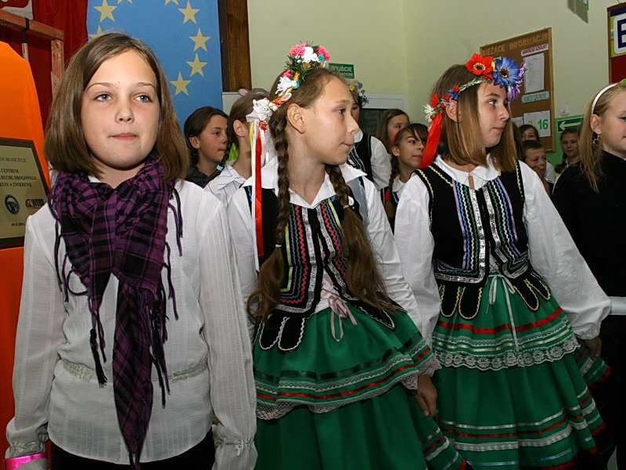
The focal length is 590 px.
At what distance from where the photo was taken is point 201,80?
17.9 feet

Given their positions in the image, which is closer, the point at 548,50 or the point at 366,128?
the point at 548,50

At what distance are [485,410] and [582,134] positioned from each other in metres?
1.38

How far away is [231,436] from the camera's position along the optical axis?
1.28 metres

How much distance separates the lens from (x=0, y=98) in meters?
2.18

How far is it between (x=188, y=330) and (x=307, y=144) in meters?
0.80

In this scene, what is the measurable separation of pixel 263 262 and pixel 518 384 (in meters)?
0.93

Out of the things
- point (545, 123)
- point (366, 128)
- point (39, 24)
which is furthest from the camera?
point (366, 128)

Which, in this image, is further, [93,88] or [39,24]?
[39,24]

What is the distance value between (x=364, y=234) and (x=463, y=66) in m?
0.90

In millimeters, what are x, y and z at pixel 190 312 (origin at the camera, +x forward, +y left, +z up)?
(1297, 268, -171)

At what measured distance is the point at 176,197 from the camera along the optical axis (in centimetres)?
131

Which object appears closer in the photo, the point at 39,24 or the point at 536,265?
the point at 536,265

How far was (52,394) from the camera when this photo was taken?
1312 mm

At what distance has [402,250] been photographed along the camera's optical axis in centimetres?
208

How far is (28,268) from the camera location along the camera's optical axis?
1292 mm

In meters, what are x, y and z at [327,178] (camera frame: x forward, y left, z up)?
(1.91, -0.05, 0.18)

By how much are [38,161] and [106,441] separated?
1399 mm

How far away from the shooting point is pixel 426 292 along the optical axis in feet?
6.68

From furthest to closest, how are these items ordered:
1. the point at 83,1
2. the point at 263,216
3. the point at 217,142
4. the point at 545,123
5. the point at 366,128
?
the point at 366,128 > the point at 545,123 > the point at 83,1 > the point at 217,142 > the point at 263,216

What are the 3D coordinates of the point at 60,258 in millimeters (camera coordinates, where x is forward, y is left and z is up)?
(1278, 544, -51)

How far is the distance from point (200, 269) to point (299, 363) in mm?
464

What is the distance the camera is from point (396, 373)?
1.62 m
